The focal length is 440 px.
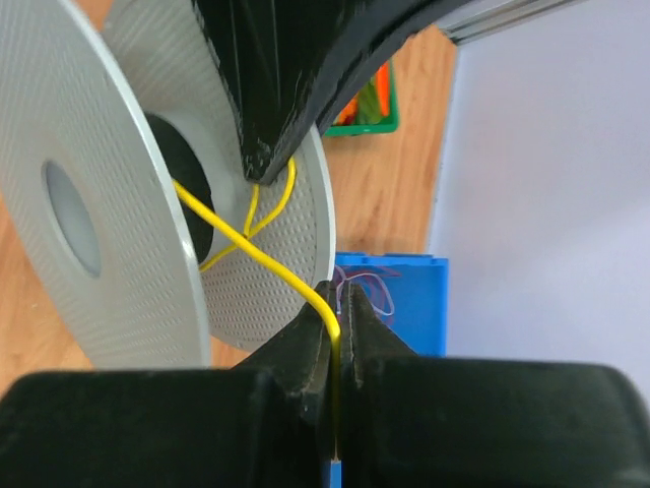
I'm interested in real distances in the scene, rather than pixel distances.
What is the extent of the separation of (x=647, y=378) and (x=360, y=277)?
1.253 feet

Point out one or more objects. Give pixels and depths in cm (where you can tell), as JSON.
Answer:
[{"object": "discs", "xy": [103, 203], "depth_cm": 15.4}, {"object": "yellow cable", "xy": [245, 242]}]

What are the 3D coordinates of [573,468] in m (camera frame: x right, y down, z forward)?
(0.017, 0.015, 0.029)

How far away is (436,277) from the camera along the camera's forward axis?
61.3 cm

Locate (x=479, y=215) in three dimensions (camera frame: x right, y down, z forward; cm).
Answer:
(26.3, -4.9, 73.1)

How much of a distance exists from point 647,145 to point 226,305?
614 millimetres

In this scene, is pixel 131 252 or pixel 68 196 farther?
pixel 68 196

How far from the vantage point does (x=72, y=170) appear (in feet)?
0.536

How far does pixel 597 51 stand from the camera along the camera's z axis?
652mm

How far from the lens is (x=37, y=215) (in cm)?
22.0

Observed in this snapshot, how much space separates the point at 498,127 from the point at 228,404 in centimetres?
80.5

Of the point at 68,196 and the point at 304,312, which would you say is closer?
the point at 304,312

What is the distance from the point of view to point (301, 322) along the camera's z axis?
10.5 cm

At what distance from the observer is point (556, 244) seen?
63.0 centimetres

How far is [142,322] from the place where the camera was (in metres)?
0.170

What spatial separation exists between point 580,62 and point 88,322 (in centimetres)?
76.1

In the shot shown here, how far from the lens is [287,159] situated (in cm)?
16.8

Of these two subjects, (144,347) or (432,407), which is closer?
(432,407)
